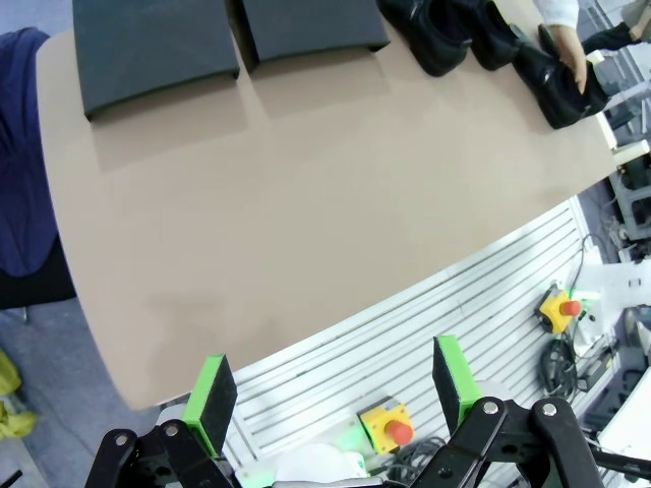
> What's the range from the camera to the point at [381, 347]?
0.661 meters
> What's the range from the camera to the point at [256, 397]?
0.588 meters
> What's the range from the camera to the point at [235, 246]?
0.471 meters
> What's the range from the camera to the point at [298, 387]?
0.610 meters
